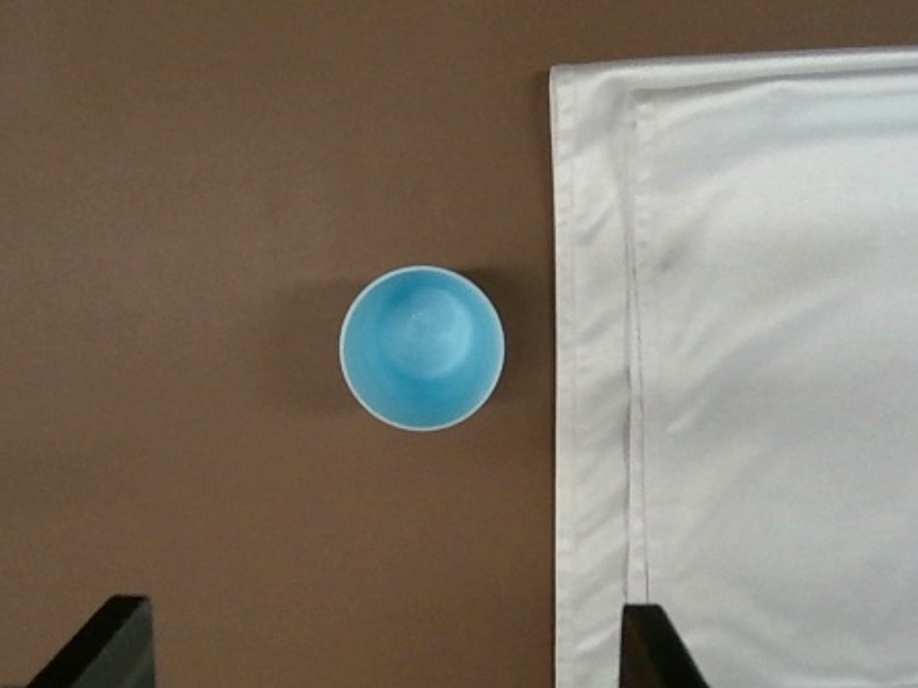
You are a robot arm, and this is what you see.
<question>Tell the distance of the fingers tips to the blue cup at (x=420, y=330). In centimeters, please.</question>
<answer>~29.3 centimeters</answer>
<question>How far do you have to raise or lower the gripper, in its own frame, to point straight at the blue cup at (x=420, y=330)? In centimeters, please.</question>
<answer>up by 4.1 centimeters</answer>
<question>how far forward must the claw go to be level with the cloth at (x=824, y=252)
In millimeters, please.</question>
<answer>~289 millimeters</answer>
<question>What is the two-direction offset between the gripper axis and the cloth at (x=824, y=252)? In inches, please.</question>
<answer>right by 8.9 inches / up by 3.4 inches</answer>
